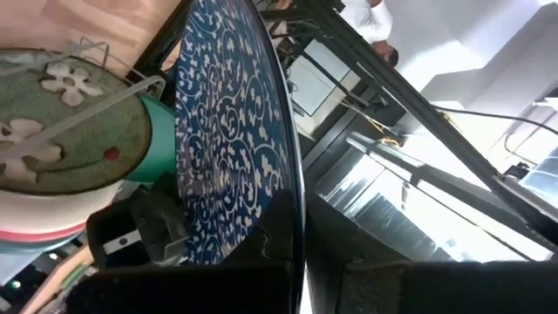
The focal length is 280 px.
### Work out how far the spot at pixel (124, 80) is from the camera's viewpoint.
About 42.5 cm.

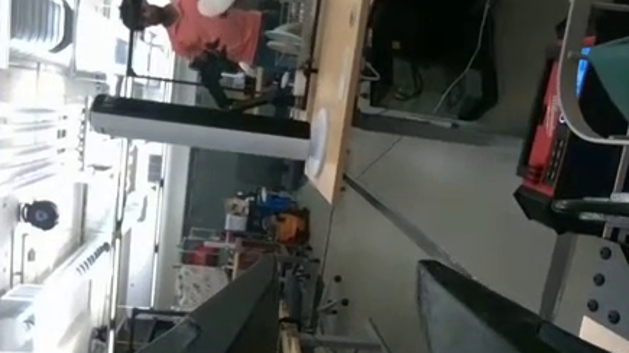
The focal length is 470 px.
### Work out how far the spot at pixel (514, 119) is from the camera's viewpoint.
About 197.7 cm.

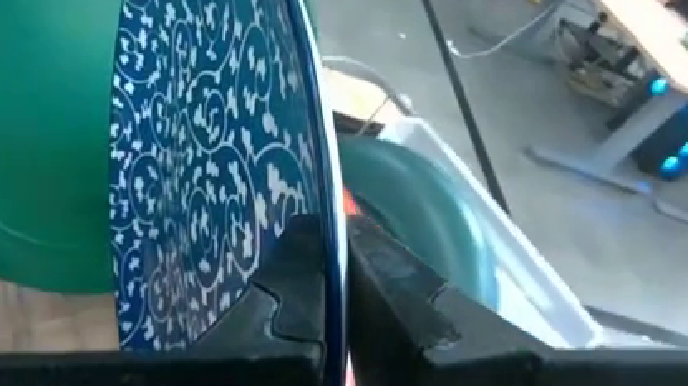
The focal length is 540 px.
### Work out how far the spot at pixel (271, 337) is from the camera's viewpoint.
About 6.2 cm.

